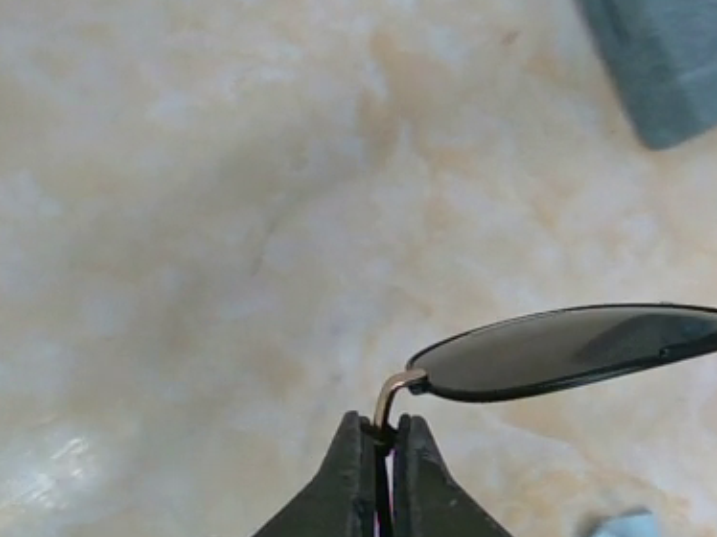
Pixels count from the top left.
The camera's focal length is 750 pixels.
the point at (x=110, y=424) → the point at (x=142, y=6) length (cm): 13.5
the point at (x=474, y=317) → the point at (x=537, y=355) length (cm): 14.4
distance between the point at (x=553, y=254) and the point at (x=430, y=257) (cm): 5.0
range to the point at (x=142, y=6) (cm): 25.3
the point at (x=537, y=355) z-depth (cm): 12.9
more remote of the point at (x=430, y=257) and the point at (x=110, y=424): point at (x=430, y=257)
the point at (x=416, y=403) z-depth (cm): 26.2
